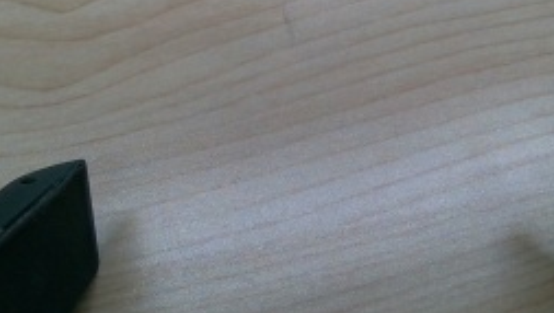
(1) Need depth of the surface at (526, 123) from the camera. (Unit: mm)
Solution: I'd estimate 109 millimetres.
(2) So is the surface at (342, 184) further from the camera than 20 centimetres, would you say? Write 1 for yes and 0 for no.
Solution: 0
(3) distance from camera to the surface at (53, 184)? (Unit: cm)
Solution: Around 7.5 centimetres.
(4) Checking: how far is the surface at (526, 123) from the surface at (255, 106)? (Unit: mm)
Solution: Approximately 64 millimetres.
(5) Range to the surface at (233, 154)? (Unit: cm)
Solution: It's roughly 10.7 centimetres from the lens.
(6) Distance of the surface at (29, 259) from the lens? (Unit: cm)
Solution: Depth: 6.7 centimetres.
